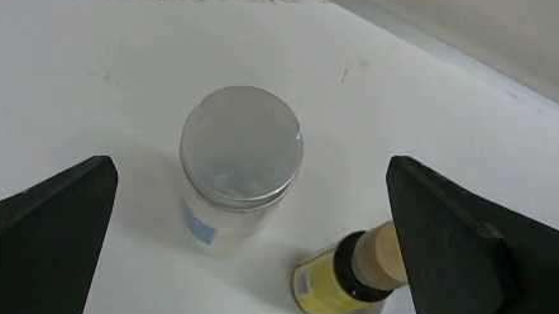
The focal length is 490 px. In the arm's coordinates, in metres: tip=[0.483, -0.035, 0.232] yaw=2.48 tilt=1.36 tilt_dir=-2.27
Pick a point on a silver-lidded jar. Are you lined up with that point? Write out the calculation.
Silver-lidded jar: pixel (239, 163)
Going straight down, the gripper lands at: (199, 281)
Offset right in the picture ≈ 0.006 m
Offset up in the picture ≈ 0.029 m
Picture right, in the arm's axes = (cos(yaw), sin(yaw)) = (cos(2.48), sin(2.48)) = (-0.789, 0.614)
Picture up, in the arm's axes = (-sin(yaw), cos(yaw)) = (-0.614, -0.789)
Move = offset right × picture right + offset up × picture up = 0.006 × (-0.789, 0.614) + 0.029 × (-0.614, -0.789) = (-0.023, -0.019) m
New position = tip + move = (0.483, -0.035) + (-0.023, -0.019) = (0.460, -0.054) m
Length of the move = √((-0.023)² + (-0.019)²) = 0.030 m
Lined up (within 0.02 m)? 0.030 ≥ 0.02, so no
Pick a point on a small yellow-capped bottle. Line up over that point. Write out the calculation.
Small yellow-capped bottle: pixel (344, 275)
Going straight down, the gripper lands at: (199, 281)
Offset right in the picture ≈ 0.067 m
Offset up in the picture ≈ -0.011 m
Picture right, in the arm's axes = (cos(yaw), sin(yaw)) = (cos(2.48), sin(2.48)) = (-0.789, 0.614)
Picture up, in the arm's axes = (-sin(yaw), cos(yaw)) = (-0.614, -0.789)
Move = offset right × picture right + offset up × picture up = 0.067 × (-0.789, 0.614) + (-0.011) × (-0.614, -0.789) = (-0.046, 0.050) m
New position = tip + move = (0.483, -0.035) + (-0.046, 0.050) = (0.437, 0.015) m
Length of the move = √((-0.046)² + 0.050²) = 0.068 m
Lined up already (within 0.02 m)? 0.068 ≥ 0.02, so no
